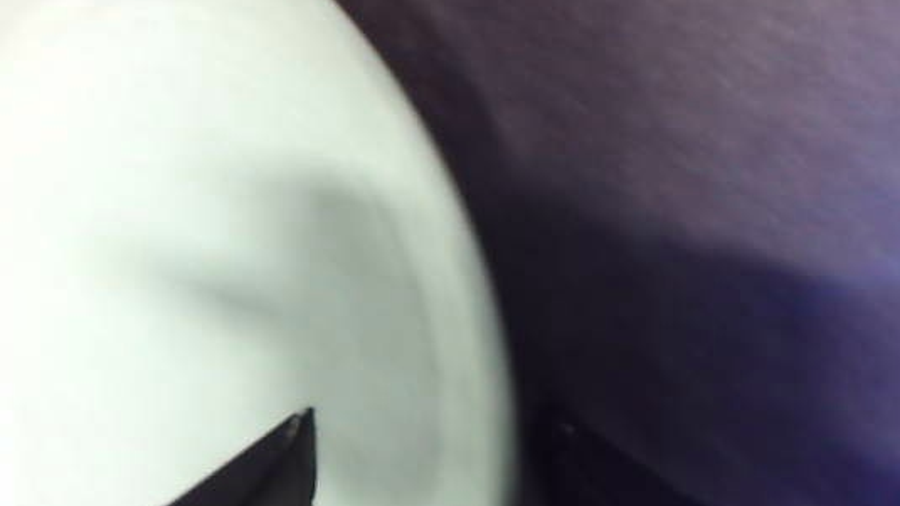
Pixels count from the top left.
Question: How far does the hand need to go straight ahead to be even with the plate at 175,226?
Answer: 5.7 centimetres in the pointing direction.

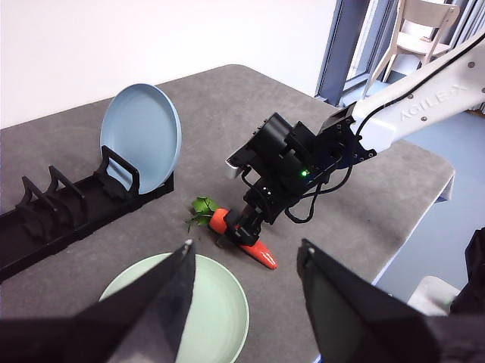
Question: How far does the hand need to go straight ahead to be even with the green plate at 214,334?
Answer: 25.4 centimetres in the pointing direction.

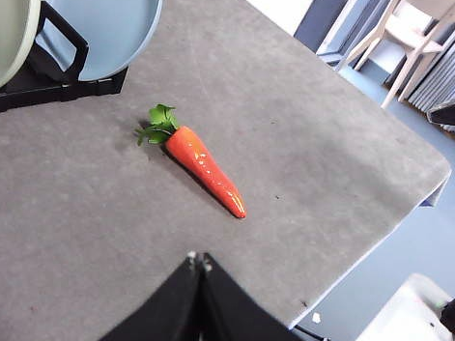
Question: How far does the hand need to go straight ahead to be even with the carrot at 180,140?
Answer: 43.4 centimetres in the pointing direction.

